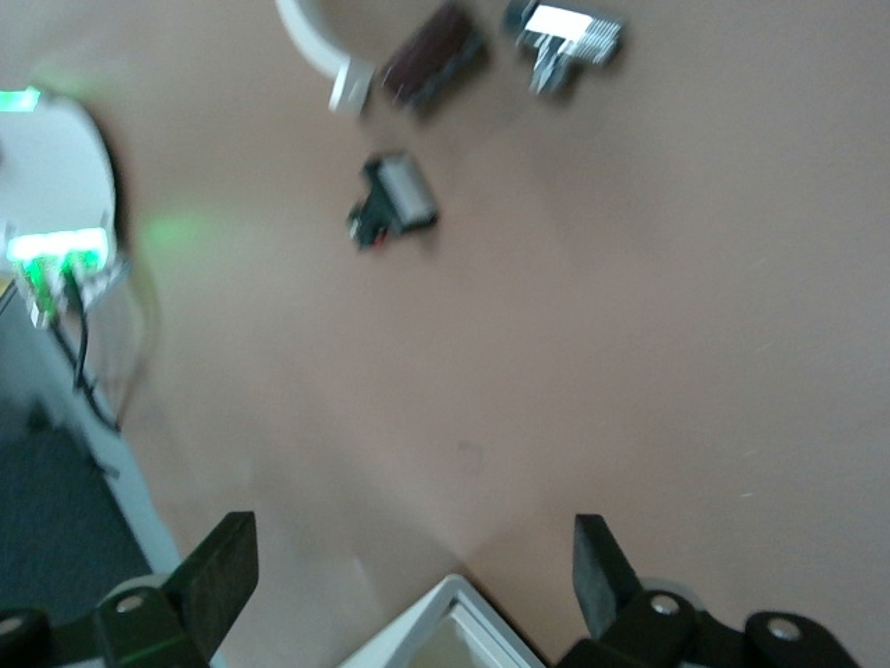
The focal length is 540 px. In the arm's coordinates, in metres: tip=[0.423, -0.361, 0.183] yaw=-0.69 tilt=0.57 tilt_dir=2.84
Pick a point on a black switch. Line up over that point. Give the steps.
Black switch: at (390, 202)
Spot straight below the gripper: (593, 360)
Error right in the picture ≈ -0.120 m
Error up in the picture ≈ 0.093 m
Picture right, in the arm's axes = (cos(yaw), sin(yaw)) = (cos(-0.69), sin(-0.69)) = (0.771, -0.637)
Picture up, in the arm's axes = (-sin(yaw), cos(yaw)) = (0.637, 0.771)
Move = error right × picture right + error up × picture up = -0.120 × (0.771, -0.637) + 0.093 × (0.637, 0.771) = (-0.033, 0.148) m
Target = tip + move = (0.423, -0.361) + (-0.033, 0.148) = (0.390, -0.213) m
Distance to move = √((-0.033)² + 0.148²) = 0.152 m
Lined up already (within 0.02 m)? 0.152 ≥ 0.02, so no
